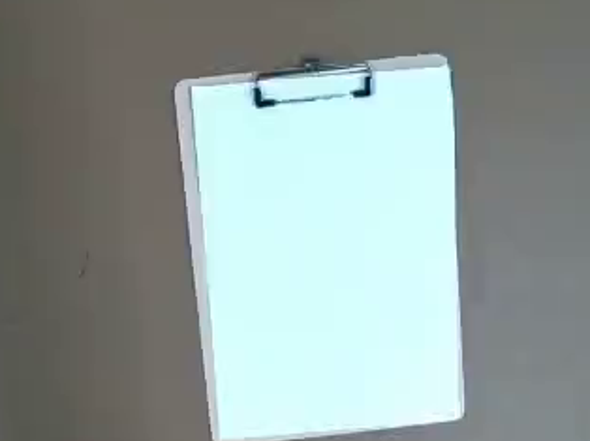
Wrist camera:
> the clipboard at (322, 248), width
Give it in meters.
0.223 meters
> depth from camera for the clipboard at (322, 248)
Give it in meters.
0.606 meters
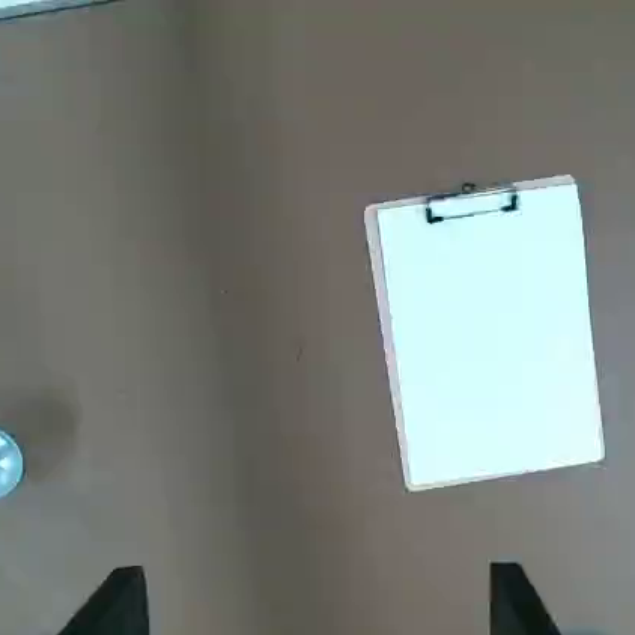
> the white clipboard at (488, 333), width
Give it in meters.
0.223 meters
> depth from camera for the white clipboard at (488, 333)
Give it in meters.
0.619 meters
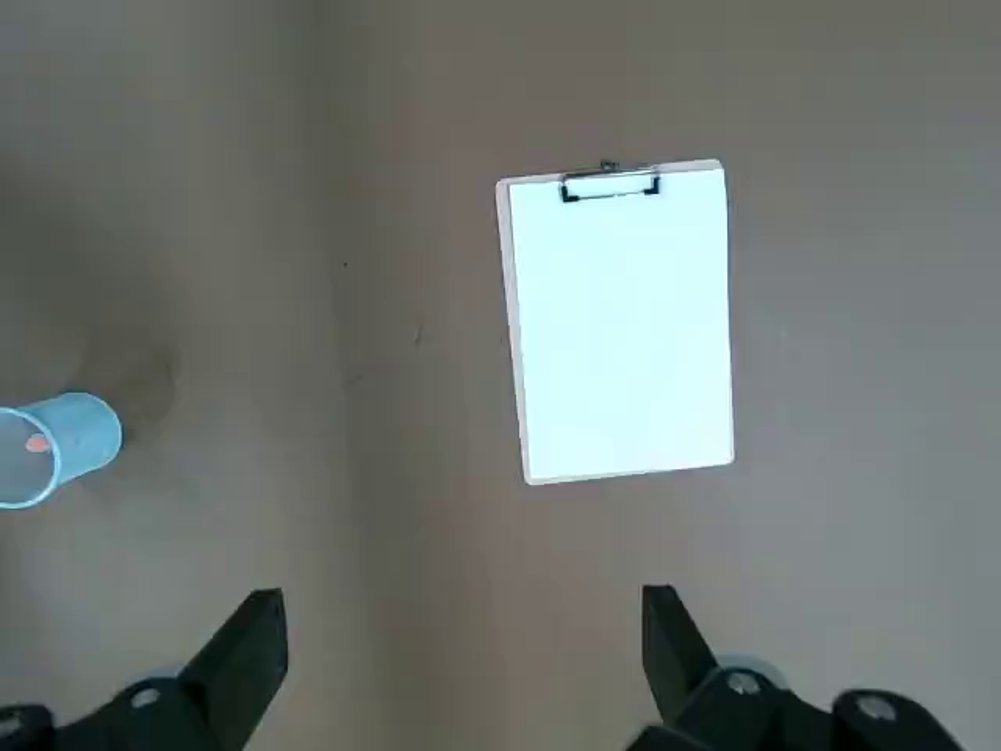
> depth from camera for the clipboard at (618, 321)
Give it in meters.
0.608 meters
